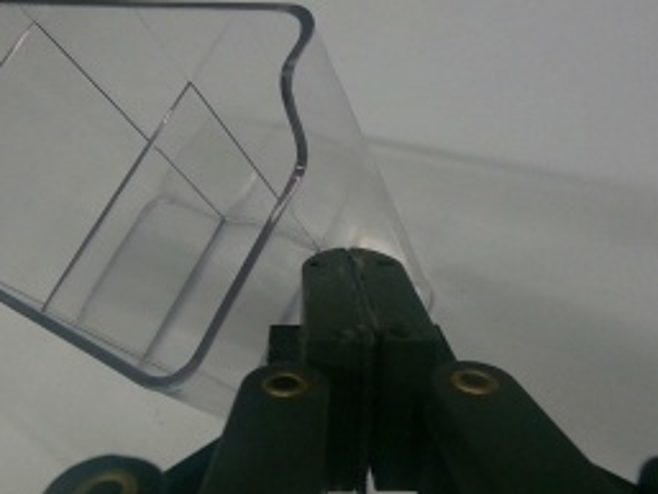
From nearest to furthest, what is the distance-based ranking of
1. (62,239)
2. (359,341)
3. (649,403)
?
1. (359,341)
2. (649,403)
3. (62,239)

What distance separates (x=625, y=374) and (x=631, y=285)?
0.024 m

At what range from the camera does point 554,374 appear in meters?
0.145

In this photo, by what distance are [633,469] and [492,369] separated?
8.2 centimetres

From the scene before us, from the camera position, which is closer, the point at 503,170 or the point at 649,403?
the point at 649,403

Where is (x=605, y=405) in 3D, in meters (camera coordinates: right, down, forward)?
(0.067, 0.039, 0.138)

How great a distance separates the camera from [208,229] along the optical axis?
0.211m

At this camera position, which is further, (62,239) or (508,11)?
(62,239)

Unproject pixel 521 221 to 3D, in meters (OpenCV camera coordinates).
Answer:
(0.056, -0.007, 0.168)

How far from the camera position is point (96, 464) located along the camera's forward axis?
2.29 inches

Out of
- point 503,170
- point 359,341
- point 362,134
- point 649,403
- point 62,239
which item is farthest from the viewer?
point 62,239

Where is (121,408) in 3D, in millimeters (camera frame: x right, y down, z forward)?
(-72, 56, 187)

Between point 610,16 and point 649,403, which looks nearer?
point 649,403

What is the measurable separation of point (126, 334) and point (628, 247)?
16.5 cm

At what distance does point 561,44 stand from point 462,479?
0.567 ft

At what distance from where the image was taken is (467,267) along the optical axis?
16.7 centimetres

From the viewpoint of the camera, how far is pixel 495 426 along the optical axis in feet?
0.208

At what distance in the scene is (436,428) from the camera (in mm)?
69

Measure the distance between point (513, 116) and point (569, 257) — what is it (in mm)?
54

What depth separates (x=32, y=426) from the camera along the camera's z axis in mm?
197

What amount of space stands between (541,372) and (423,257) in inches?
1.88

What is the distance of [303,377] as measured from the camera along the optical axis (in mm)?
72

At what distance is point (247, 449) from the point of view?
5.9 cm
